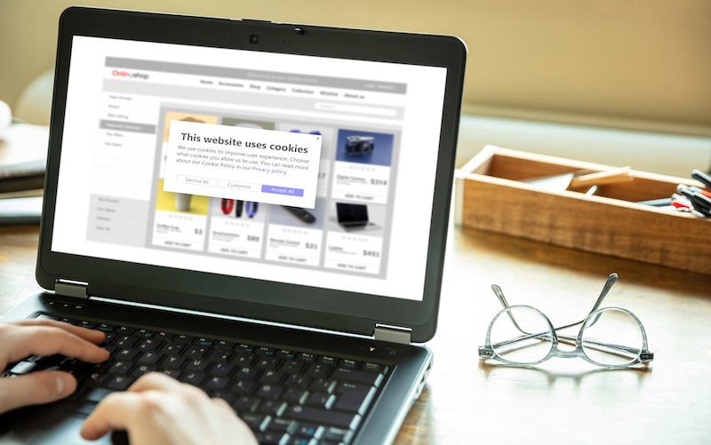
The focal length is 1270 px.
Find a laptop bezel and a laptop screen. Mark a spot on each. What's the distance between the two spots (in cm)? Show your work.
Laptop bezel: at (246, 288), depth ≈ 96.6 cm
Laptop screen: at (249, 164), depth ≈ 96.5 cm
Offset across the image ≈ 9.4 cm
Depth offset = 96.6 − 96.5 = 0.1 cm
Total distance = √(offset across the image² + depth offset²) = √(9.4² + 0.1²) = 9.4 cm
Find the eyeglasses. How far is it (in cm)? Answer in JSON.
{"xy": [545, 340], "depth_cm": 99.5}
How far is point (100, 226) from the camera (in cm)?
99.1
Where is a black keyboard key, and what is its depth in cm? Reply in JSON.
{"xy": [323, 417], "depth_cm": 83.9}
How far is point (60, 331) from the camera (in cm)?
89.8
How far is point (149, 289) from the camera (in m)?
0.980
